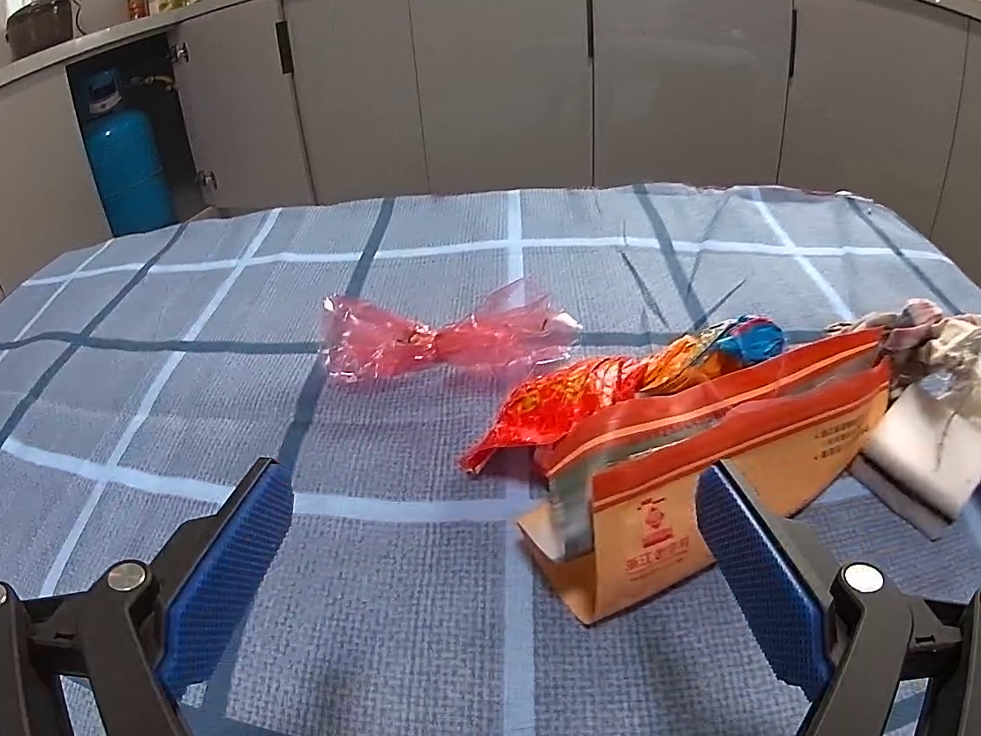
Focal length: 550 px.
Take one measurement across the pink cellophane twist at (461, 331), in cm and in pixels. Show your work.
Actual size ≈ 12.6 cm
Opposite edges: (324, 343), (577, 321)
Size in the image = √((577 − 324)² + (343 − 321)²) = 254 px
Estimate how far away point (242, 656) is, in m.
0.151
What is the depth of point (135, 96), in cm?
138.3
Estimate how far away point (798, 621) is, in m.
0.063
